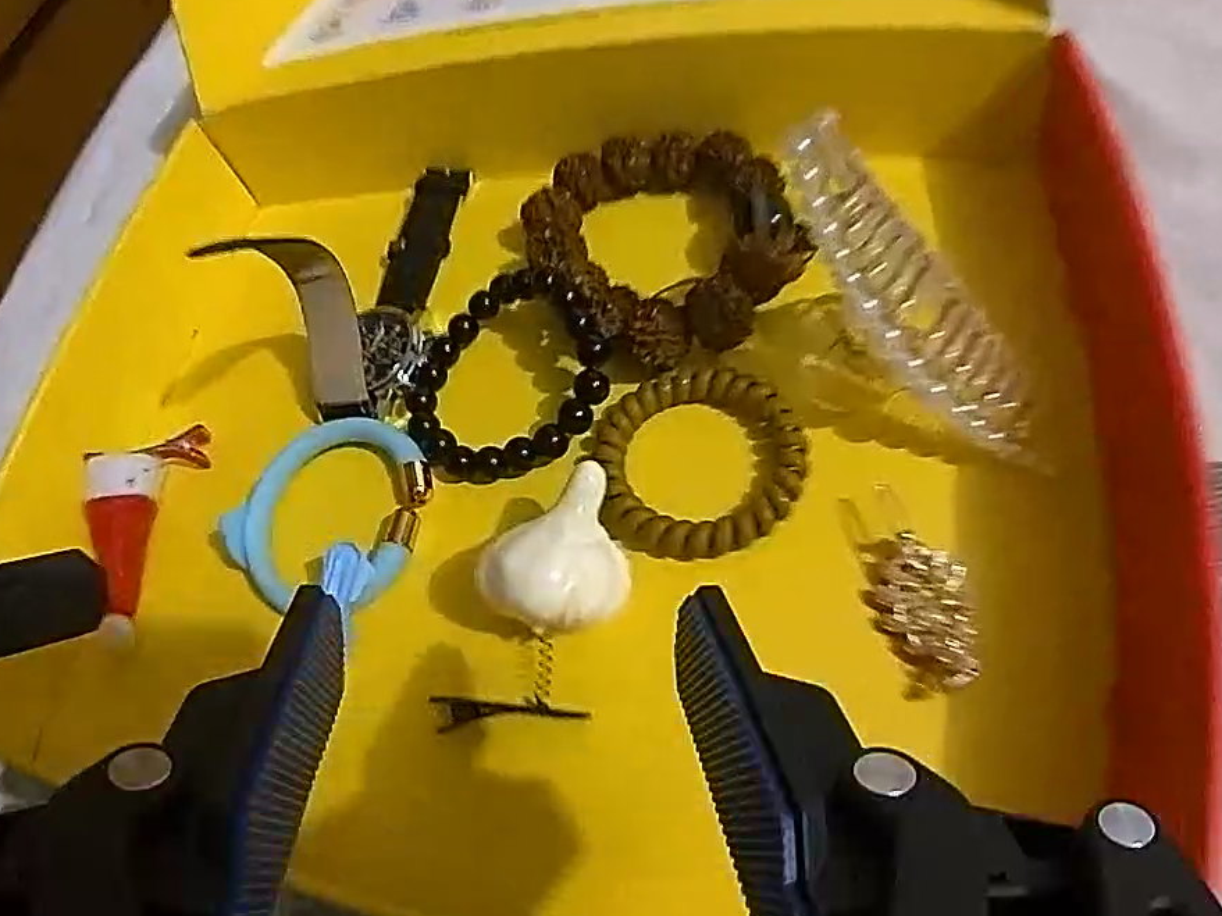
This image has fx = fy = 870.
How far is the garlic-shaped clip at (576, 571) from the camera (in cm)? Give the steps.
Real span ≈ 2.9 cm
Opposite edges: (530, 520), (615, 615)
Span in the image = √((615 − 530)² + (615 − 520)²) = 127 px
Distance from the camera = focal length × real span / span in the image = 870 × 2.9 / 127 = 19.9 cm
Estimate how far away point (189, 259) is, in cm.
33.0
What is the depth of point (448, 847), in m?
0.19
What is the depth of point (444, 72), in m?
0.29
